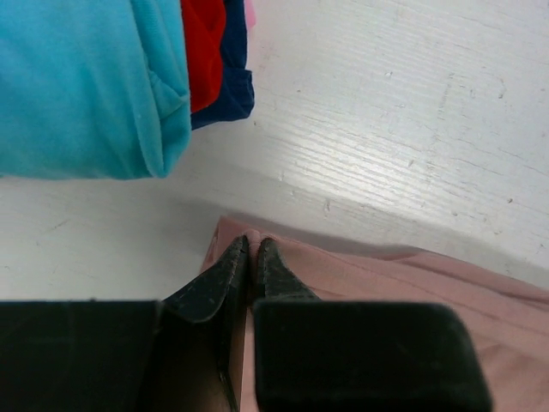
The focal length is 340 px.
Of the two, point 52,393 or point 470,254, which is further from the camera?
point 470,254

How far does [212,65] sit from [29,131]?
64 mm

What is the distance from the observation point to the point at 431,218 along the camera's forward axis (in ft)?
0.674

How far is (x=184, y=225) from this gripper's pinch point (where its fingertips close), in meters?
0.072

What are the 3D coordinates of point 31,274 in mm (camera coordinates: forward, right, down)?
(209, -149, 41)

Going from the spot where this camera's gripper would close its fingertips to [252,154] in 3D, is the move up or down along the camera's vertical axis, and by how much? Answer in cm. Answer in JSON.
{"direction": "up", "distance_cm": 4.9}

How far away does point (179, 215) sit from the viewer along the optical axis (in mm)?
204

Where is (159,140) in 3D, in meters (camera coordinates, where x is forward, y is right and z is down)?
(0.109, -0.035, -0.022)

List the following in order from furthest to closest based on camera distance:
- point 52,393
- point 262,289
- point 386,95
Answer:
1. point 386,95
2. point 262,289
3. point 52,393

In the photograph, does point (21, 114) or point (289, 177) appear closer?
point (21, 114)

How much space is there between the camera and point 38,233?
20.5 cm

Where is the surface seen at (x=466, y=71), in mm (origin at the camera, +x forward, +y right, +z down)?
(194, 116, -80)

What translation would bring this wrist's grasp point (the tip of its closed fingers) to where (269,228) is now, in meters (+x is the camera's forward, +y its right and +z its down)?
(0.056, 0.006, -0.005)

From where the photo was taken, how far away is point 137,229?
8.09 inches

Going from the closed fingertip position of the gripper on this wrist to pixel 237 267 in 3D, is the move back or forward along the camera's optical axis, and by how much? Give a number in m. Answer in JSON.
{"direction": "back", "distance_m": 0.043}

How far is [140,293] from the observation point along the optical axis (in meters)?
0.211

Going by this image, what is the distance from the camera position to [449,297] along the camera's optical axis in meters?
0.205

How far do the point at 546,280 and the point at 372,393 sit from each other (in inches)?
9.80

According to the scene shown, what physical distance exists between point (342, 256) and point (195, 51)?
142 millimetres

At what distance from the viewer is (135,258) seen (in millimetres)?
208

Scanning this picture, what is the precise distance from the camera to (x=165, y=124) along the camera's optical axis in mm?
113

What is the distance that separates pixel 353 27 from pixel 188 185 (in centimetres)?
13.2

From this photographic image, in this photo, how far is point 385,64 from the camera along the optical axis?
0.193m

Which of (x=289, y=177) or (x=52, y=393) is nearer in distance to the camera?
(x=52, y=393)

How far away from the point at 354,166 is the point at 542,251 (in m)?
0.131

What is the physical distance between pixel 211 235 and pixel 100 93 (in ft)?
0.390

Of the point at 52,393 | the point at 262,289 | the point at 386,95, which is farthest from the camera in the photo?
the point at 386,95
